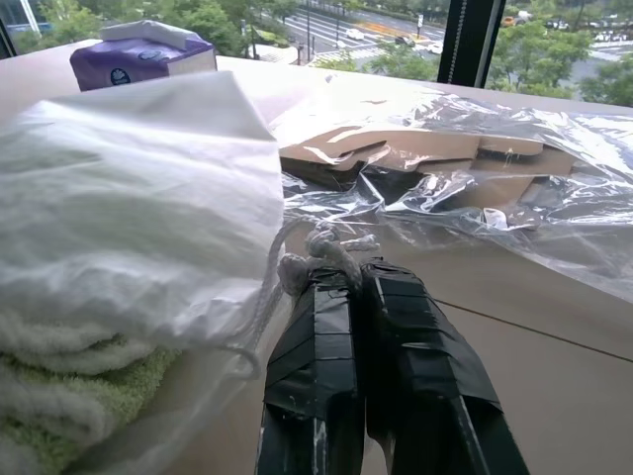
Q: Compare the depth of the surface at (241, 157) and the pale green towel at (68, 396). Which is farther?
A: The surface at (241, 157)
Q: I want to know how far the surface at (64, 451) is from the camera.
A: 11.2 centimetres
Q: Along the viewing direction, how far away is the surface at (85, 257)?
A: 9.7 centimetres
